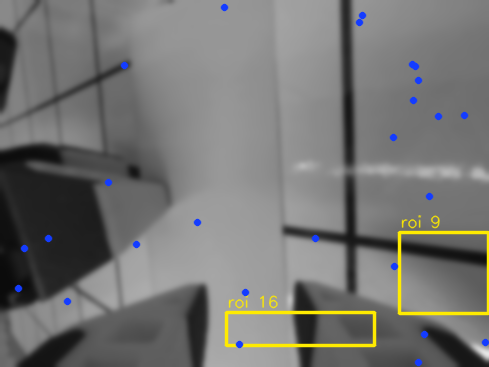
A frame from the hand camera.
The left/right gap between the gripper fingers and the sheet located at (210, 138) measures 2.0 centimetres to the left.
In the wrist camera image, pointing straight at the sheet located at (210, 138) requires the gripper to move up.
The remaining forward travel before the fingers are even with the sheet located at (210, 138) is 8.6 centimetres.
